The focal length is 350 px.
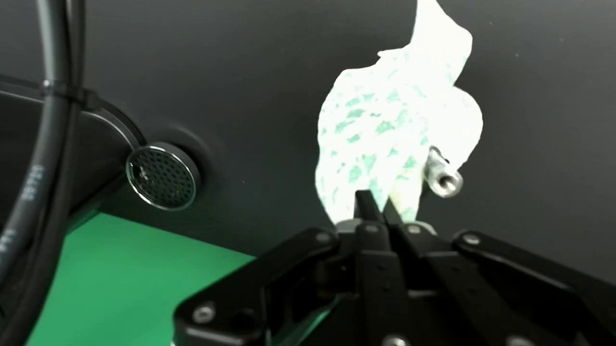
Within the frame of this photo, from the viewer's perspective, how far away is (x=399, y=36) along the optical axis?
1.076ft

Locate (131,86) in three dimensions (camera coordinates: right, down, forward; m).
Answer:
(-0.205, -0.102, 0.406)

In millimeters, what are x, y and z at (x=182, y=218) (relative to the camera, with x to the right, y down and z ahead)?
(-181, 63, 501)

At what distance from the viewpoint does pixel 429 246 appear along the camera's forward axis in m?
0.117

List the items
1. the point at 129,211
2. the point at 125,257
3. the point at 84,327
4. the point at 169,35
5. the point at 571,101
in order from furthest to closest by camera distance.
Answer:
the point at 125,257
the point at 84,327
the point at 129,211
the point at 169,35
the point at 571,101

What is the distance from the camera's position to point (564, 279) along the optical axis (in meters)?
0.100

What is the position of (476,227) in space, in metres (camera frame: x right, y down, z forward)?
(0.198, 0.062, 0.418)

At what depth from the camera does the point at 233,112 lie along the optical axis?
15.71 inches

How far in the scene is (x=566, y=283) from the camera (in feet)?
0.324

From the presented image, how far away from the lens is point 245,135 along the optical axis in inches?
16.21

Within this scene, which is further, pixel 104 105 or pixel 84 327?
pixel 84 327

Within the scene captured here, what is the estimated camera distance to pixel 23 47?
40.7 cm

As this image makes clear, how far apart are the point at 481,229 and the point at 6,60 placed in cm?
59.9

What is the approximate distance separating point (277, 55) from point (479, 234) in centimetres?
28.9

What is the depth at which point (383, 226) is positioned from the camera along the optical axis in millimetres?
132

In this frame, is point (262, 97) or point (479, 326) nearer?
point (479, 326)

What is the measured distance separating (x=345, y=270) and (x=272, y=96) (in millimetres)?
287

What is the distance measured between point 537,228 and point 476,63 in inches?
8.28

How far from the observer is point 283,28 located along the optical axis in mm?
343

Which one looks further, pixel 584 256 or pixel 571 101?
pixel 584 256

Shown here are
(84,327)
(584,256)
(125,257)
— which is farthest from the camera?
(125,257)

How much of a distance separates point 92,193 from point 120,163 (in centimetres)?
5.2

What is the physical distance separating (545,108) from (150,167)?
1.404 feet
